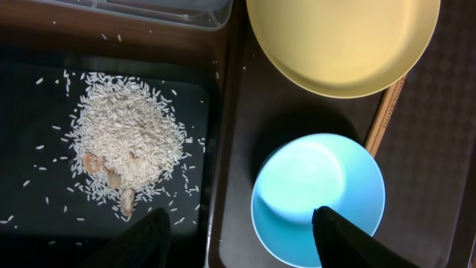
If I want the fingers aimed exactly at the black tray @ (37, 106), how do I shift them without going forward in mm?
left by 180 mm / up by 1 mm
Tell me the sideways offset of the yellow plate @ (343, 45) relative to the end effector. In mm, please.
right by 103 mm
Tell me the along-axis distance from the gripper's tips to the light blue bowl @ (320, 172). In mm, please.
approximately 136 mm
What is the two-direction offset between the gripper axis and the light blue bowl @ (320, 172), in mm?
right by 83 mm / down by 73 mm
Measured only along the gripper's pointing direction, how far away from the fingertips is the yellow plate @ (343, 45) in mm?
approximately 183 mm
